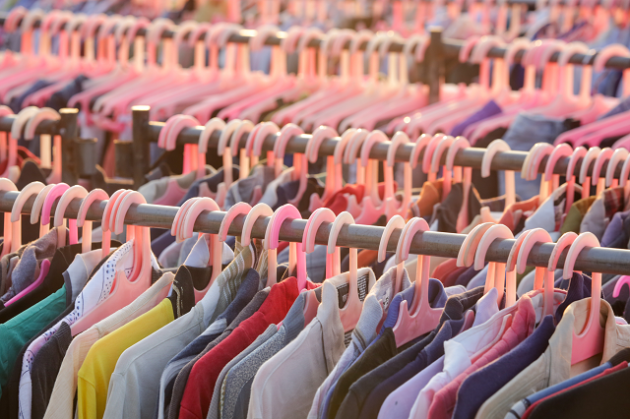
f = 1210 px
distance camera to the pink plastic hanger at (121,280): 1.75 m.
